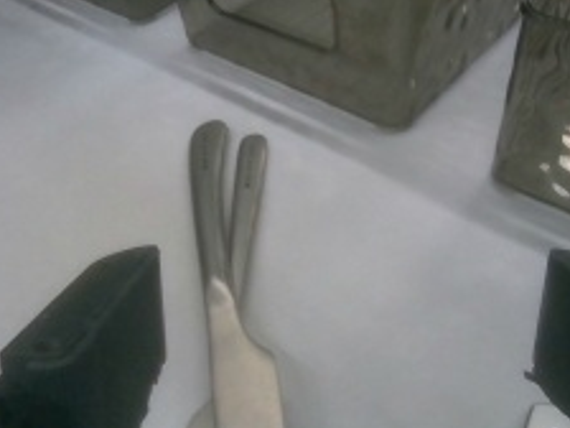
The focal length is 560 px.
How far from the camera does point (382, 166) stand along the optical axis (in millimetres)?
247

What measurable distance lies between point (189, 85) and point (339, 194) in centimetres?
11.7

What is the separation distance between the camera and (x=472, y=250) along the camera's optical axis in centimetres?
21.1

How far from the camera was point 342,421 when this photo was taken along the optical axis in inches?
6.77

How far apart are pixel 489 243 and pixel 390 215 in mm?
40

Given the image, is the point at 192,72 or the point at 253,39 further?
the point at 192,72

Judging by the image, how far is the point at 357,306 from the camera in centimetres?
20.0

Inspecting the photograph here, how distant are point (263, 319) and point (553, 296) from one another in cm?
12.3

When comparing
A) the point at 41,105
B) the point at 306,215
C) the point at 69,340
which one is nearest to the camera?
the point at 69,340

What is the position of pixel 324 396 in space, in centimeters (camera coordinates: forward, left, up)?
(17.8, -1.3, -6.0)

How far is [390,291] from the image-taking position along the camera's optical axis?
20.3 cm

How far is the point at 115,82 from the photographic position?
0.314 metres

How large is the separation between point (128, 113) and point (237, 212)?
4.01 inches

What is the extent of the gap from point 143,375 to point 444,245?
153 millimetres

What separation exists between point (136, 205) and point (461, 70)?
0.173 metres

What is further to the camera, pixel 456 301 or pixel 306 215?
pixel 306 215

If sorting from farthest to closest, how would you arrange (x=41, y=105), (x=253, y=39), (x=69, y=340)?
(x=41, y=105), (x=253, y=39), (x=69, y=340)

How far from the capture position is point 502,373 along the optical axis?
17.6 centimetres

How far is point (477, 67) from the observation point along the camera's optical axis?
0.289 m

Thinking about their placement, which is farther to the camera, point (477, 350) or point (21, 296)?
point (21, 296)

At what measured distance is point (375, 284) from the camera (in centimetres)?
20.6

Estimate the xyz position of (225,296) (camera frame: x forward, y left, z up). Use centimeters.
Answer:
(19.4, 2.1, -2.9)

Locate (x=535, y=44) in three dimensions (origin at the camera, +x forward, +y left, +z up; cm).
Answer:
(18.2, -8.3, 5.5)
